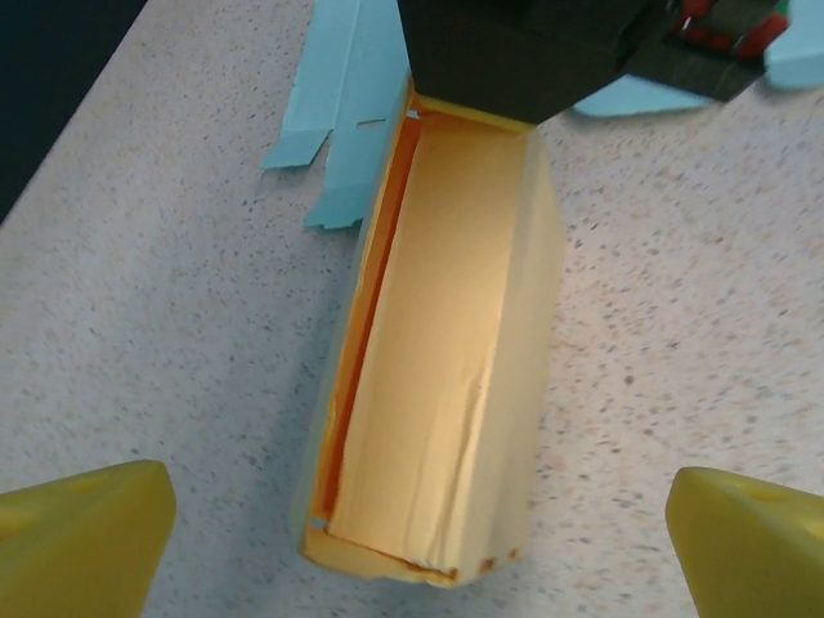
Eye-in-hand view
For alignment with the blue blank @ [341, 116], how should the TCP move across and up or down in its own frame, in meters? Left 0.054 meters, up 0.035 meters
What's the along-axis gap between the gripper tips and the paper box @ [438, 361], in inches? 2.0 inches
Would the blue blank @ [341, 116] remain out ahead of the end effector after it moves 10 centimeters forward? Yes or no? Yes
